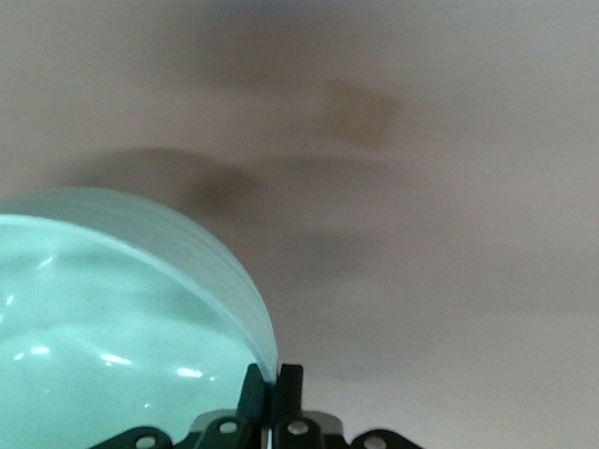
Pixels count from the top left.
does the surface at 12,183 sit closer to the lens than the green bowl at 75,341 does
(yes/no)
No.
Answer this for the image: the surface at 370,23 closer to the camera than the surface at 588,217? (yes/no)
Yes.
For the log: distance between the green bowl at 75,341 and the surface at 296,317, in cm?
10.8 cm.
